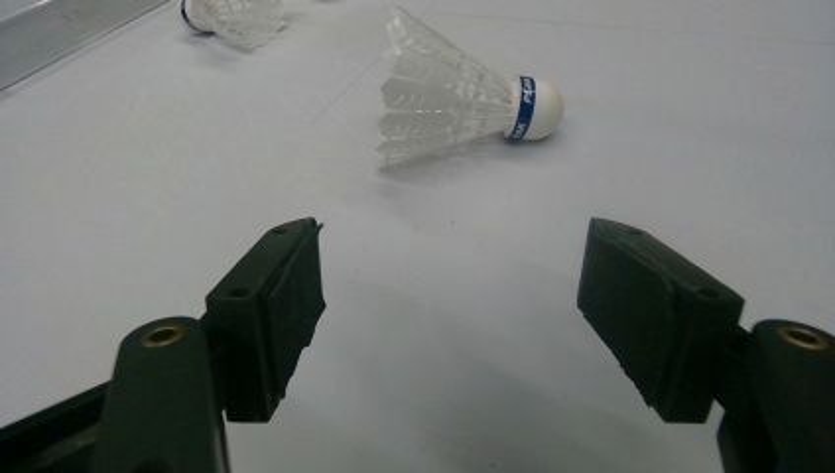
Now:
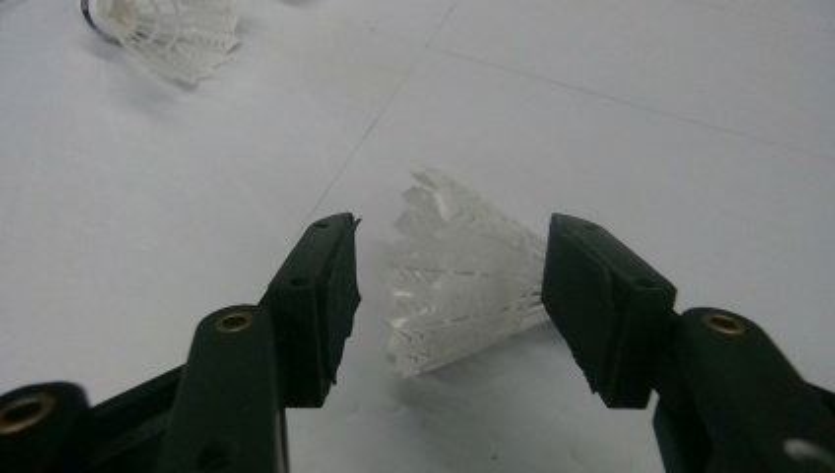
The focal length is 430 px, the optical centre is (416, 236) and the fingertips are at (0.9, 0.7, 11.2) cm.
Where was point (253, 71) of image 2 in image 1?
[294, 39]
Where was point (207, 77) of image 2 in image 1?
[262, 45]
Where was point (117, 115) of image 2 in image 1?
[197, 70]
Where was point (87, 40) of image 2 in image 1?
[184, 35]
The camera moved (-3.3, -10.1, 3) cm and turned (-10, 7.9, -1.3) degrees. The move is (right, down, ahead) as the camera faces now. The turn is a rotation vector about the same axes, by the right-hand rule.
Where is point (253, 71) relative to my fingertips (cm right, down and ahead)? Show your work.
Same point in image 1: (294, 39)
Lens distortion: small
Without the rotation = (294, 39) rotated by (10, -7.9, 1.3) degrees = (215, -79)
Shift in y = -79 - 71 = -150 px
Pixels from centre = -79 - 236 = -315 px
Depth = (focal length · move down - pixels from centre · move ahead) / shift = (430 · (-10.1) - (-315) · 3) / (-150) = (-4343 - (-945)) / (-150) = -3398 / (-150) = 22.7 cm
Right of the camera = (x - centre x) · depth / focal length = (253 - 416) · 22.7 / 430 = -8.6 cm
Down from the camera = (y - centre y) · depth / focal length = (71 - 236) · 22.7 / 430 = -8.7 cm
Offset = (right, down, depth) - fingertips = (-8.6, -8.7, 22.7) - (0.9, 0.7, 11.2) = (-9.5, -9.4, 11.5) cm
Between the fingers? no
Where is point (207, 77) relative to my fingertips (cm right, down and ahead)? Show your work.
Same point in image 1: (262, 45)
Lens distortion: small
Without the rotation = (262, 45) rotated by (10, -7.9, 1.3) degrees = (176, -76)
Shift in y = -76 - 77 = -153 px
Pixels from centre = -76 - 236 = -312 px
Depth = (focal length · move down - pixels from centre · move ahead) / shift = (430 · (-10.1) - (-312) · 3) / (-153) = (-4343 - (-936)) / (-153) = -3407 / (-153) = 22.3 cm
Right of the camera = (x - centre x) · depth / focal length = (207 - 416) · 22.3 / 430 = -10.8 cm
Down from the camera = (y - centre y) · depth / focal length = (77 - 236) · 22.3 / 430 = -8.2 cm
Offset = (right, down, depth) - fingertips = (-10.8, -8.2, 22.3) - (0.9, 0.7, 11.2) = (-11.7, -8.9, 11.1) cm
Between the fingers? no
